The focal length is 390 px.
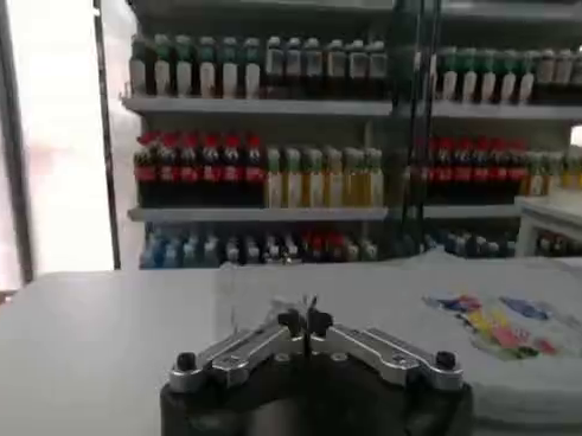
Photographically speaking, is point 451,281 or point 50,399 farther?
point 451,281

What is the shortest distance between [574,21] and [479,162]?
62.0cm

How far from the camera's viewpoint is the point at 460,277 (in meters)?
0.57

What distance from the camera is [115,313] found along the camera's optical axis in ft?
1.42

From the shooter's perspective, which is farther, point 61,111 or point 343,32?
point 61,111

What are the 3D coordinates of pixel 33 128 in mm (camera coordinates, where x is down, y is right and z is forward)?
(-418, -1201, 1783)

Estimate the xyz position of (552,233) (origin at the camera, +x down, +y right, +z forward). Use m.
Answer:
(0.063, 1.017, 1.538)

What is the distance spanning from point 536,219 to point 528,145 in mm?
708

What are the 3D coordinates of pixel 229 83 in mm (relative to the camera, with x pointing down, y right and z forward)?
(-437, -201, 1271)

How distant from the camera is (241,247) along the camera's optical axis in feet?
4.79

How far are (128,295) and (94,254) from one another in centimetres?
168.0

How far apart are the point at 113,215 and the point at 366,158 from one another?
2.813 ft

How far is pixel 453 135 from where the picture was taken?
1.71 metres

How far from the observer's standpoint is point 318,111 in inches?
51.46

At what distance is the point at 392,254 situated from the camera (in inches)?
54.60

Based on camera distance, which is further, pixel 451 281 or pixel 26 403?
pixel 451 281

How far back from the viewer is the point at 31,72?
172.9 centimetres

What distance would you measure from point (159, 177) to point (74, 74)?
0.90 meters

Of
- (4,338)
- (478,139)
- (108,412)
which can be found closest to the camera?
(108,412)

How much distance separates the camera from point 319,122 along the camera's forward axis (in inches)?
65.21

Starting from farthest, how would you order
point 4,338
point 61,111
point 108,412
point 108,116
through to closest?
point 61,111
point 108,116
point 4,338
point 108,412

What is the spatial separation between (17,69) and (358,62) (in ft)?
4.97

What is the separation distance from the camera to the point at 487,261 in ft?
2.11
